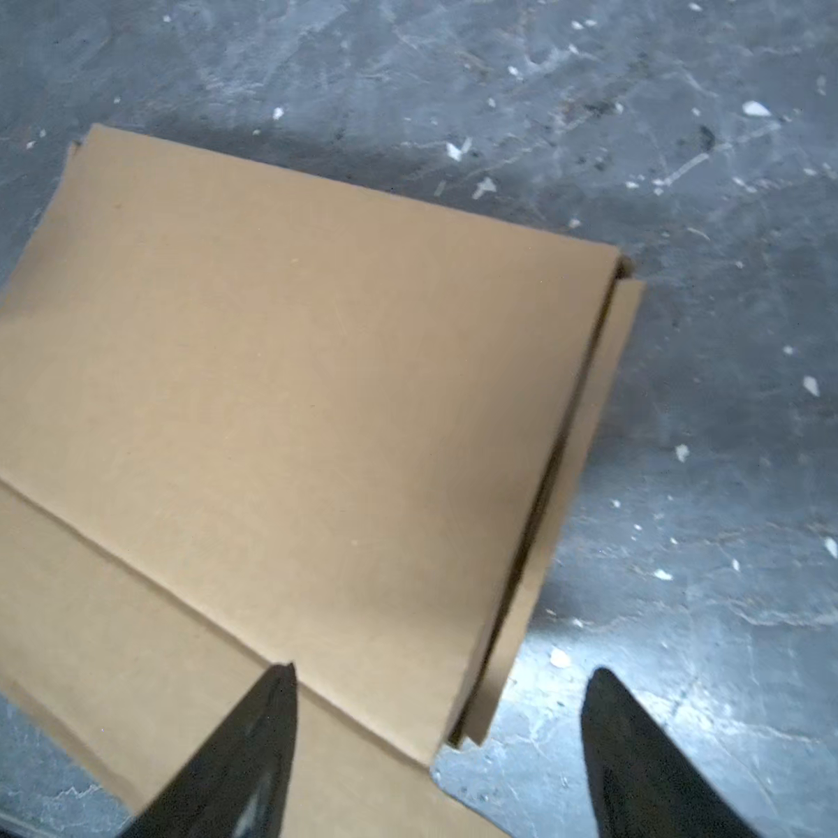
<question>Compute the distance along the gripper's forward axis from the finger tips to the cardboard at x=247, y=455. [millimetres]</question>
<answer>89 millimetres</answer>
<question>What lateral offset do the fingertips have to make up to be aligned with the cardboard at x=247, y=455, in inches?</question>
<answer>left: 2.7 inches</answer>
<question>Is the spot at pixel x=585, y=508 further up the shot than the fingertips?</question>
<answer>yes</answer>
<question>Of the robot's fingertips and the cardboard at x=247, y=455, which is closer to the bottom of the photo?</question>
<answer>the robot's fingertips</answer>
